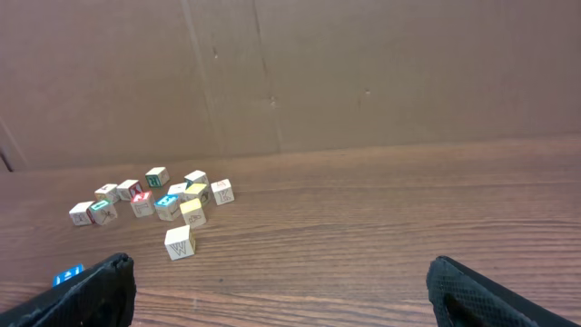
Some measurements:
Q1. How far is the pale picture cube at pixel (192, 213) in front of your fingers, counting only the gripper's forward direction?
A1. about 11.7 inches

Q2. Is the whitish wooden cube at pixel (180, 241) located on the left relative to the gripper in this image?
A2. yes

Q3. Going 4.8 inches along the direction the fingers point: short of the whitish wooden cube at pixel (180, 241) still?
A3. yes

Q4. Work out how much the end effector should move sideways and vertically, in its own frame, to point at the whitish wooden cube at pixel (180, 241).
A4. 5.5 inches to the left, 7.0 inches down

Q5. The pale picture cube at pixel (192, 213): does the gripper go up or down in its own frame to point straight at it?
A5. down

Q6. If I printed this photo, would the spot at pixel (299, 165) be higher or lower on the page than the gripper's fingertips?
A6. higher

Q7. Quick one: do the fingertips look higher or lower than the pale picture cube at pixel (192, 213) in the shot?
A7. lower

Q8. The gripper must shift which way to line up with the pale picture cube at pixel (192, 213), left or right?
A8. left

